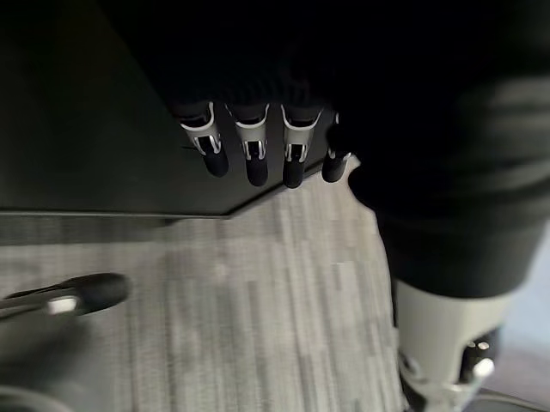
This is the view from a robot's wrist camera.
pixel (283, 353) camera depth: 70.8 cm
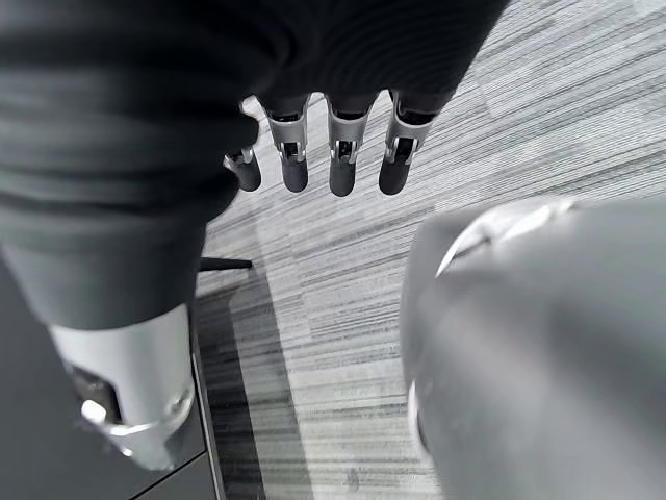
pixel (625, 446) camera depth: 8.6 cm
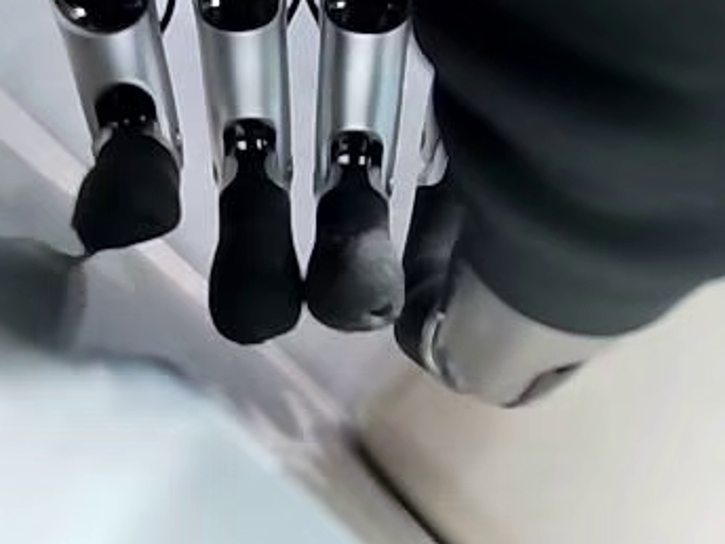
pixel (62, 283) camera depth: 11.0 cm
